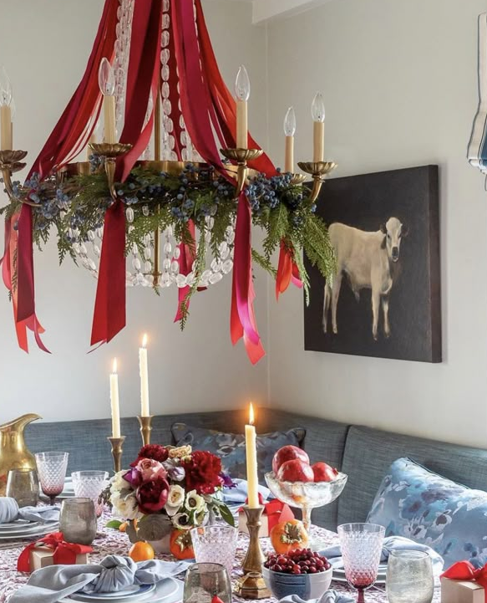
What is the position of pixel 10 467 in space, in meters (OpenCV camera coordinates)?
(-0.66, 0.47, 2.80)

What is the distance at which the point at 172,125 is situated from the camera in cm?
227

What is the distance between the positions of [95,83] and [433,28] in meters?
1.75

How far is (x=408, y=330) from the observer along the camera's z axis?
361cm

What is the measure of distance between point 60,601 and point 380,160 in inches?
94.9

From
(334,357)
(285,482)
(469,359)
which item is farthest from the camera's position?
(334,357)

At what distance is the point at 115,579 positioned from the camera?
1952 mm

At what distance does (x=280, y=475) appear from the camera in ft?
7.30

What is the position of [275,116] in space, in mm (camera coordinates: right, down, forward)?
(144, -840, 4507)

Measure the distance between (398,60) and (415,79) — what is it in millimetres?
136

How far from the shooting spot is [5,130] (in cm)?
209

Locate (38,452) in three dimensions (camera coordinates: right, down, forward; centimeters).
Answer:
(-82, 60, 392)

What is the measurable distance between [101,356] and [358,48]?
5.43 ft

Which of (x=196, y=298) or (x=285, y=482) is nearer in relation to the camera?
(x=285, y=482)

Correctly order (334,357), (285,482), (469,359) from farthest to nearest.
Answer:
(334,357) → (469,359) → (285,482)

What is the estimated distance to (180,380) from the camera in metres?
4.41

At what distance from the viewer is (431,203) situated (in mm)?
3508

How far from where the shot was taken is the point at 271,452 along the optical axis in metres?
3.87

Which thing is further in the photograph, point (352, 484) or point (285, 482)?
point (352, 484)

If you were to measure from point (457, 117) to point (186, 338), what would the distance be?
1600 millimetres

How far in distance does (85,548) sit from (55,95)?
245 centimetres

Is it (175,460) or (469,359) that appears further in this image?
(469,359)

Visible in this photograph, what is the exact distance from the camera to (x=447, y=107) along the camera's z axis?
3508 mm
